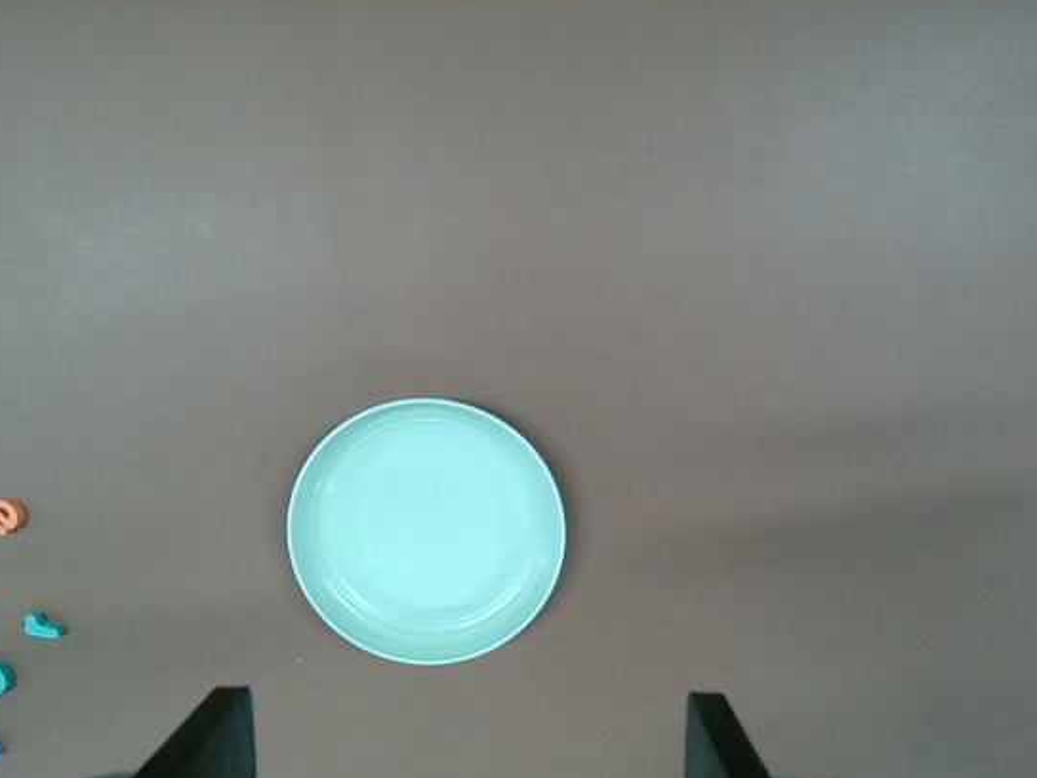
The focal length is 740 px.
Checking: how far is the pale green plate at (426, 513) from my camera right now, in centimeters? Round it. 55 cm or so.
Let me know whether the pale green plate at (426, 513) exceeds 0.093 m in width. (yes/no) yes
